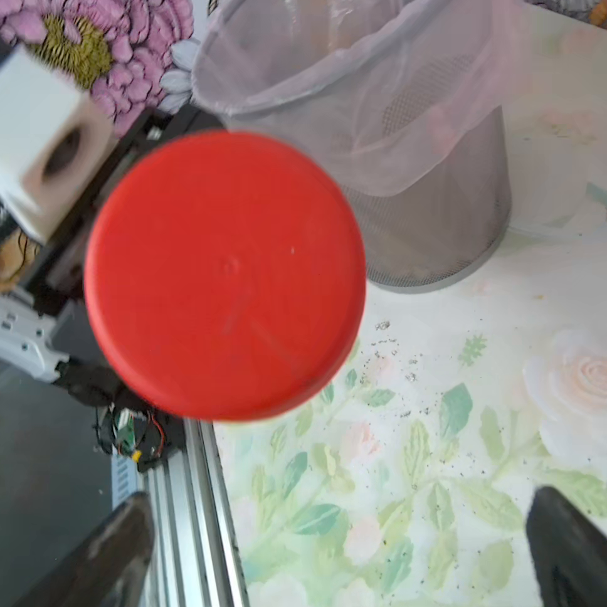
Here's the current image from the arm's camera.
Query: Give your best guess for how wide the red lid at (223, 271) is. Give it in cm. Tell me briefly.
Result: 6.0cm or so.
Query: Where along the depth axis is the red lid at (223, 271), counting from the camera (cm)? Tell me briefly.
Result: Maybe 9.0cm.
